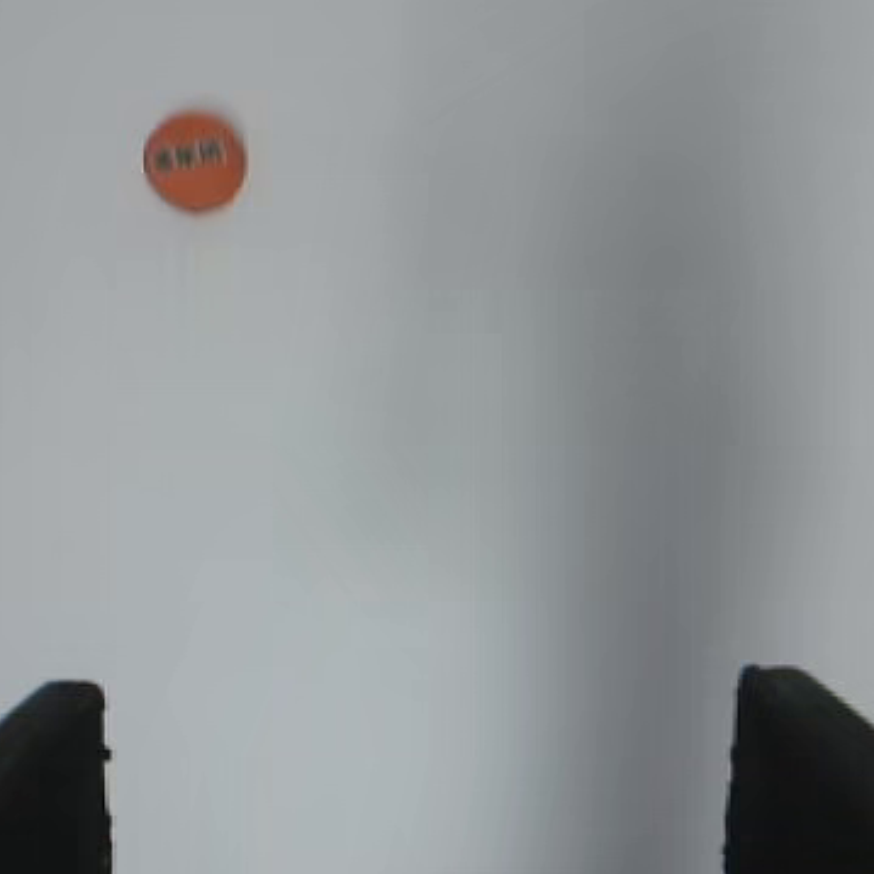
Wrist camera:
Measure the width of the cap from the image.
32 millimeters.
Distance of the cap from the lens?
385 millimeters.
